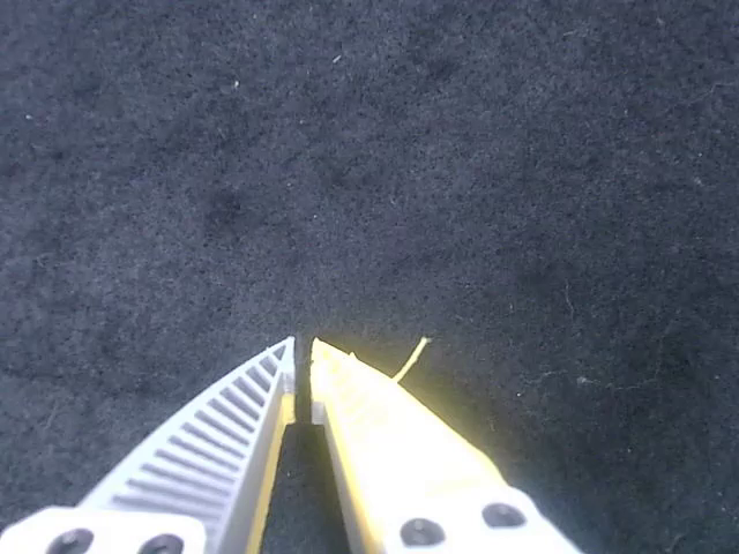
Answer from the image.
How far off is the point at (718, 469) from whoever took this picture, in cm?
It's roughly 15 cm from the lens.
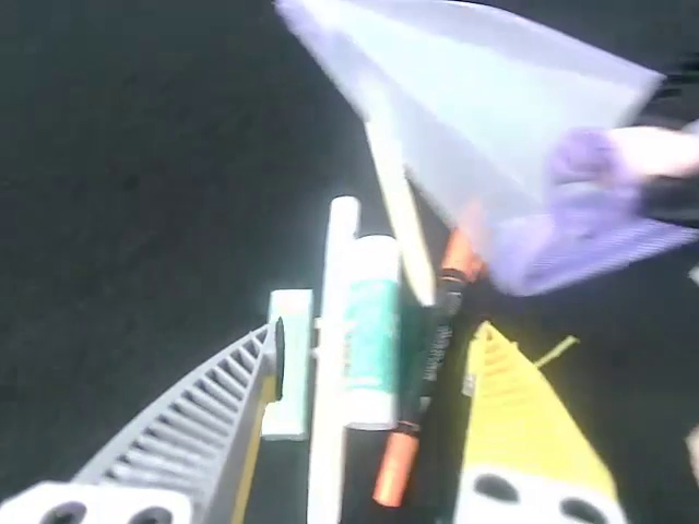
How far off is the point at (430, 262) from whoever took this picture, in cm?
It's roughly 24 cm from the lens.
